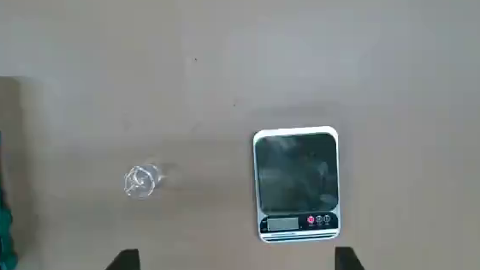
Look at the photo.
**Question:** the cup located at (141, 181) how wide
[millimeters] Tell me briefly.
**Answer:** The cup located at (141, 181): about 74 mm.

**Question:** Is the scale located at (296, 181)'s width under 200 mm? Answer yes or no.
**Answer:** yes

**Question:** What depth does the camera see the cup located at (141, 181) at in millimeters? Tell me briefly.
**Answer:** Estimated at 583 mm.

